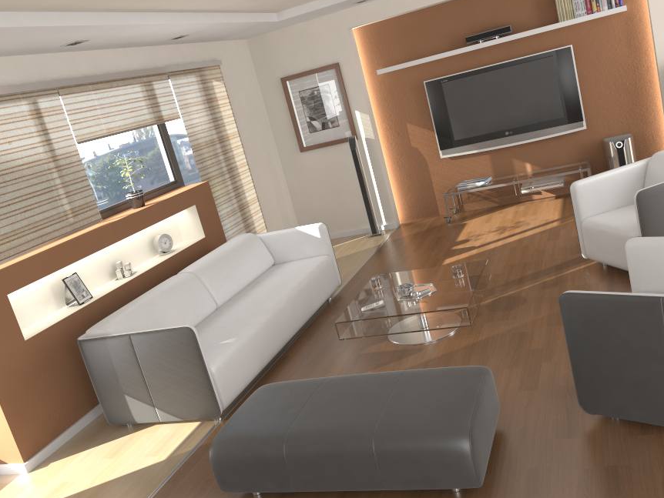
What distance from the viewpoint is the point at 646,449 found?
2859 mm

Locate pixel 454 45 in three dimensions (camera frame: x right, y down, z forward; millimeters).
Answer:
(1330, -2223, 7374)

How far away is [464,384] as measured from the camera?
3.12m

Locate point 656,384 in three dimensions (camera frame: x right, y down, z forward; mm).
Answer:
(1370, 572, 2843)

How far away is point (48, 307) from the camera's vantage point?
4.93 meters

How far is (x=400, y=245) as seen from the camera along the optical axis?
715cm

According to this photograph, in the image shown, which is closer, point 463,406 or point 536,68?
point 463,406

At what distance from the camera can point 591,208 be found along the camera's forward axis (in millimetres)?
5028

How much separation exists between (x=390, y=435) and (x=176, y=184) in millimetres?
4347

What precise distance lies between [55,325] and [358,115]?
428 centimetres

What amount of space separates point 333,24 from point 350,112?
0.98 metres

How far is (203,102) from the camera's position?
686cm

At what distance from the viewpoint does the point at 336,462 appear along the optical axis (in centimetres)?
300

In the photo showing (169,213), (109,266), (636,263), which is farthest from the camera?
(169,213)

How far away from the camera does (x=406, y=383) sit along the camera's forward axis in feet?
10.7

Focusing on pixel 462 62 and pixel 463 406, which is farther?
pixel 462 62

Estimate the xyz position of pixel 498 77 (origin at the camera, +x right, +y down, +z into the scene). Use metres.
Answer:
(1.78, -1.84, 7.23)

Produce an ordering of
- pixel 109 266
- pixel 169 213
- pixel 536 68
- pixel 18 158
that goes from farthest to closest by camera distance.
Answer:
1. pixel 536 68
2. pixel 169 213
3. pixel 109 266
4. pixel 18 158

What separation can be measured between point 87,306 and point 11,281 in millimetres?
649

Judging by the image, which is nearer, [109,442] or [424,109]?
[109,442]

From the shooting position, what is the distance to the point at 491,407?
3.17 meters

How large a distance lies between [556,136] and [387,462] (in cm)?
535

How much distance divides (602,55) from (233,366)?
5052mm
